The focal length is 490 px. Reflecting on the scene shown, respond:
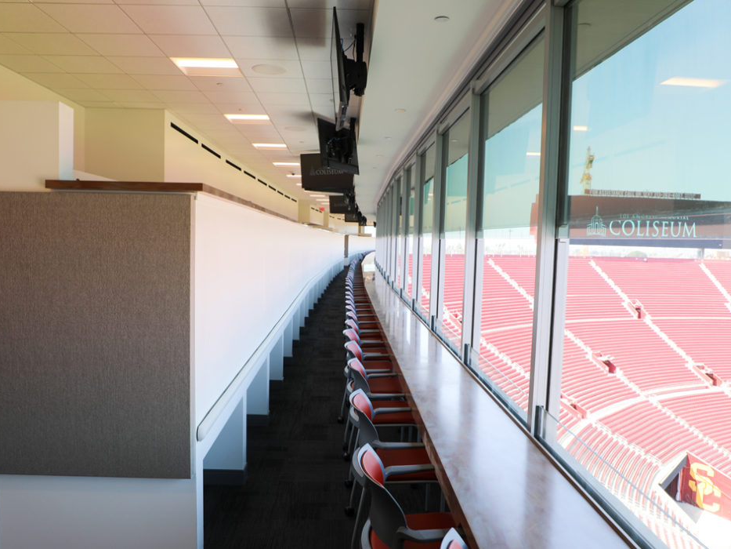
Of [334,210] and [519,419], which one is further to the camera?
[334,210]

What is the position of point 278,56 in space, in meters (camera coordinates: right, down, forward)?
(-0.81, -2.04, 4.53)

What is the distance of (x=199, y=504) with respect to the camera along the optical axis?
80.9 inches

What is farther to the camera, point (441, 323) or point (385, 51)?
point (441, 323)

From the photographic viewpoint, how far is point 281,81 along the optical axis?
5.26 meters

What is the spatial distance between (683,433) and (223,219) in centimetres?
456

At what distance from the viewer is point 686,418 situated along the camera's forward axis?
163 inches

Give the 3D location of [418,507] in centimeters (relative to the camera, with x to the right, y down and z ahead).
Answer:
(30, 131, 275)

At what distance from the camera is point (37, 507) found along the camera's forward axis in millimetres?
2034

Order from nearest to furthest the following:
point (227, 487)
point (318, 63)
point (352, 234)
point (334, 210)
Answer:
1. point (227, 487)
2. point (318, 63)
3. point (334, 210)
4. point (352, 234)

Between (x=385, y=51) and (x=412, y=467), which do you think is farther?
(x=385, y=51)

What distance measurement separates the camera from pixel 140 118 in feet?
21.9

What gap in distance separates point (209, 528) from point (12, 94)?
517cm

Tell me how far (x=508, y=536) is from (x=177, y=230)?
1.57 m

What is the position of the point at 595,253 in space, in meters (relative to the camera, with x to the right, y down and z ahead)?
(0.94, -0.09, 2.00)

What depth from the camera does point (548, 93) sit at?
2123mm

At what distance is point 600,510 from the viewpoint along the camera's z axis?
1556 millimetres

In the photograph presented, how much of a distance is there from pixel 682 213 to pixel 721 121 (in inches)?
10.0

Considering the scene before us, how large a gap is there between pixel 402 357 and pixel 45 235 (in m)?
2.51

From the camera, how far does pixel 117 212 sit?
1.93 meters

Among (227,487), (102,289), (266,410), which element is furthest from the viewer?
(266,410)

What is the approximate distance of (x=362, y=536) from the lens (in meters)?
1.75

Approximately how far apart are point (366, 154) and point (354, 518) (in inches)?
221
